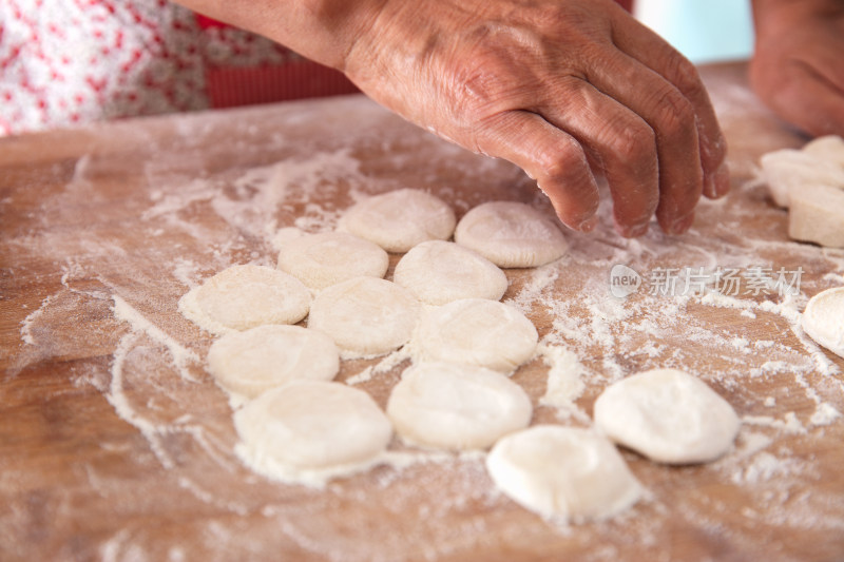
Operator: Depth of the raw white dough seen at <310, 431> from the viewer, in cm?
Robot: 40.4
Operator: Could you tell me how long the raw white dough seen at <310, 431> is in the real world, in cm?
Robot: 5.4
